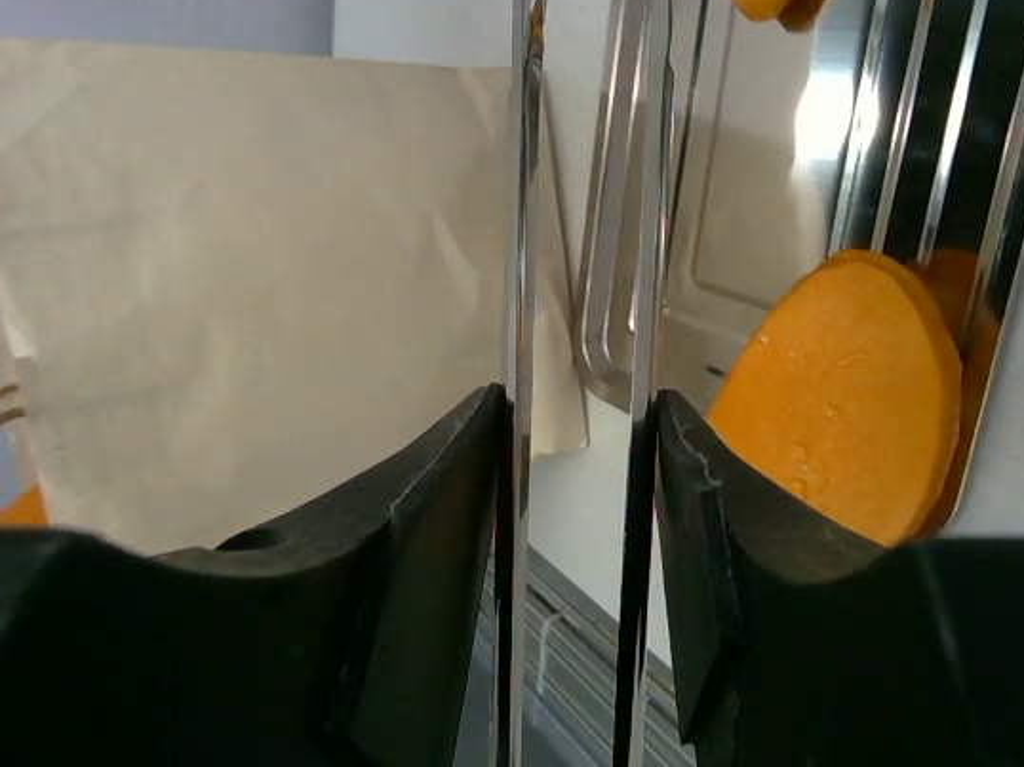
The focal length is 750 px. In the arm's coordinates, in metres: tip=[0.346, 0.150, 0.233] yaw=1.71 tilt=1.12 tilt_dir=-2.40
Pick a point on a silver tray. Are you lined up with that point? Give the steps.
Silver tray: pixel (889, 130)
Where the gripper would land if it went straight down: (1017, 351)
Error right in the image ≈ -0.055 m
Error up in the image ≈ 0.093 m
Image right, in the arm's axes = (cos(yaw), sin(yaw)) = (cos(1.71), sin(1.71)) = (-0.139, 0.990)
Image up, in the arm's axes = (-sin(yaw), cos(yaw)) = (-0.990, -0.139)
Move = error right · image right + error up · image up = -0.055 · (-0.139, 0.990) + 0.093 · (-0.990, -0.139) = (-0.084, -0.067) m
Goal = tip + move = (0.346, 0.150) + (-0.084, -0.067) = (0.262, 0.083) m
Distance to move = √((-0.084)² + (-0.067)²) = 0.107 m
Lined up (within 0.02 m)? 0.107 ≥ 0.02, so no
